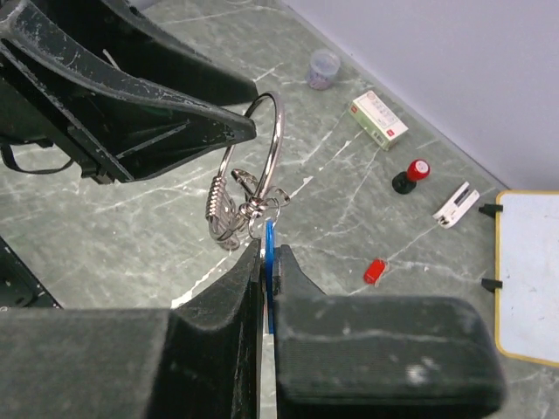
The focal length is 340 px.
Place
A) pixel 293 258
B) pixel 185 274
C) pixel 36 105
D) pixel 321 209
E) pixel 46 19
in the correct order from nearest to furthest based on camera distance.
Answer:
1. pixel 293 258
2. pixel 46 19
3. pixel 36 105
4. pixel 185 274
5. pixel 321 209

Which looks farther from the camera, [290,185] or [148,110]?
[290,185]

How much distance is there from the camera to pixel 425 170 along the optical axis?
58.9cm

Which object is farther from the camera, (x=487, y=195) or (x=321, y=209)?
(x=487, y=195)

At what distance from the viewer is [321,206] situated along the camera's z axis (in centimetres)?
61.4

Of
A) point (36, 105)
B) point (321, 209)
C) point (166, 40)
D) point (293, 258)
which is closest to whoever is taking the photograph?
point (293, 258)

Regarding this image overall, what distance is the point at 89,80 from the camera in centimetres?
15.3

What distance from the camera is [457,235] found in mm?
640

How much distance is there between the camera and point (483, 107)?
647 millimetres

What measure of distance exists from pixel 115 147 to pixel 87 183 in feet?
1.389

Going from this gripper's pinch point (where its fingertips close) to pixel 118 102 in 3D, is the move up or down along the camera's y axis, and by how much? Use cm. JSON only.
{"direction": "up", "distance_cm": 7.2}

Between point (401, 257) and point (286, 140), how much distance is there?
29.7cm

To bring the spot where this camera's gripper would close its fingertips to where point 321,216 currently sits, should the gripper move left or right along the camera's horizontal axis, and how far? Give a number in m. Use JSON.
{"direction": "right", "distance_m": 0.066}

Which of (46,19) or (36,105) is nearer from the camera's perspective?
(46,19)

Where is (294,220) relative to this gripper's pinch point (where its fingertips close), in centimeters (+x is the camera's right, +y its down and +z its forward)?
(1.8, 0.6, 44.6)

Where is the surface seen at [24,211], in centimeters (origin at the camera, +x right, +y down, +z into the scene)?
(-40.4, 0.7, 52.4)

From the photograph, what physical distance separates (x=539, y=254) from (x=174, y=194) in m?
0.631

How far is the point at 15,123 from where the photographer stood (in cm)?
18.4

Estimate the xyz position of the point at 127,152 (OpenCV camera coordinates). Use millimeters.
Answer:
(-94, -32, 203)

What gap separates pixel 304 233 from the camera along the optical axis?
589 millimetres

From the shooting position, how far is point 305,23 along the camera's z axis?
779 mm

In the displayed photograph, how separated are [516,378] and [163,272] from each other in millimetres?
596

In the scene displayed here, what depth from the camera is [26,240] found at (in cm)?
50.9

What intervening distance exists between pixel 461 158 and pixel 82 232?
2.357ft

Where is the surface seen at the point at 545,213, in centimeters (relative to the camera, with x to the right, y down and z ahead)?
(46.3, 1.1, 60.7)

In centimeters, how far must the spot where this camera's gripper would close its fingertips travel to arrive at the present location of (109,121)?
12.0

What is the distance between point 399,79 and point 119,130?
678 millimetres
